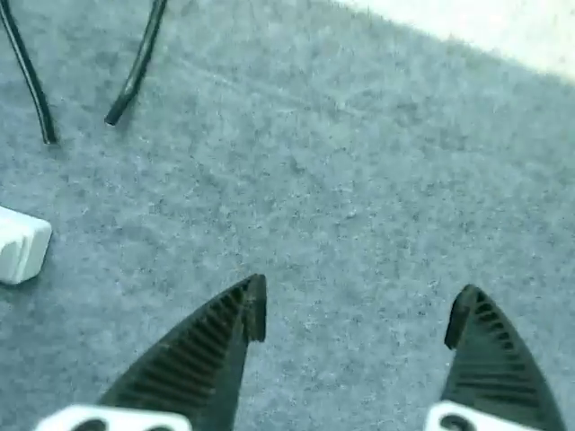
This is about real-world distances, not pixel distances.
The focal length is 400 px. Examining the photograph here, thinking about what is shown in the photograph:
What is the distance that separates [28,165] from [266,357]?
6.38 inches

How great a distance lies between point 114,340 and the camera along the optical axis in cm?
22.1

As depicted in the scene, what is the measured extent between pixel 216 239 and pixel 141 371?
13.4 cm

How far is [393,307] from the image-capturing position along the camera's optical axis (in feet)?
0.753

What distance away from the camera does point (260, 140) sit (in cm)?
21.6

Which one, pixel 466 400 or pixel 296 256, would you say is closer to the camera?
pixel 466 400

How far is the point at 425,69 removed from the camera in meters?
0.219

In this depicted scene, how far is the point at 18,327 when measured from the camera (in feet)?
0.713

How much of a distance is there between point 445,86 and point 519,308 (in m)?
0.133

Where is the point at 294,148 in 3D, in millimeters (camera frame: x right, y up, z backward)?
(-1, 36, -217)

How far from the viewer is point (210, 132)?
0.701ft

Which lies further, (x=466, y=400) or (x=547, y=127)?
(x=547, y=127)

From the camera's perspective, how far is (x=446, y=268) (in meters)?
0.229

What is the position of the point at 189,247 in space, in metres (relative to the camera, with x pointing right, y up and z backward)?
(-0.058, -0.017, -0.218)

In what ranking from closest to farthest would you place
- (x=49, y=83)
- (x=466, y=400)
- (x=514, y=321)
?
1. (x=466, y=400)
2. (x=49, y=83)
3. (x=514, y=321)

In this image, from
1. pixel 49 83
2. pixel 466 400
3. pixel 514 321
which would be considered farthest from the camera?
pixel 514 321

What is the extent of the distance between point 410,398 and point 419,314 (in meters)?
0.050

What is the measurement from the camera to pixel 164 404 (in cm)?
8.0

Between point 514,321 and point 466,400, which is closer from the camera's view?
point 466,400

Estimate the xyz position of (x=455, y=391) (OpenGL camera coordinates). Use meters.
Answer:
(0.032, -0.035, -0.082)

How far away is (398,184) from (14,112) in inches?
8.03

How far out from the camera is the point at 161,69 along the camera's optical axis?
0.210m

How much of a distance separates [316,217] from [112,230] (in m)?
0.109
